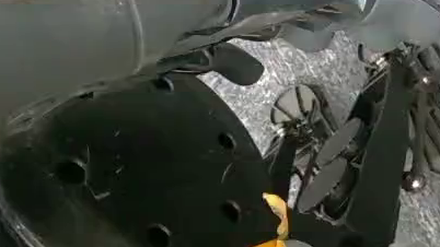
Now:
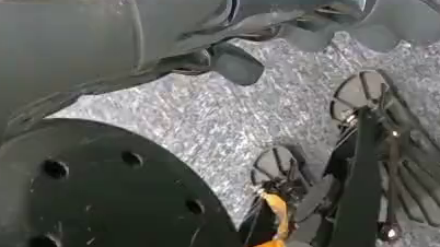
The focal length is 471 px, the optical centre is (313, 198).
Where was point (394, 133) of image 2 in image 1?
[424, 80]
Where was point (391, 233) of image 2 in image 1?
[415, 183]
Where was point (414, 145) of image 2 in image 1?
out of view
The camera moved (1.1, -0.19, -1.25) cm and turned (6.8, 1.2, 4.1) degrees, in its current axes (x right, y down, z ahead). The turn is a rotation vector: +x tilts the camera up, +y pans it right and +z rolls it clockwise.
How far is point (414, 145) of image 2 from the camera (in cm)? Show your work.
In image 1: out of view, so can't triangulate
Estimated depth: about 61.8 cm
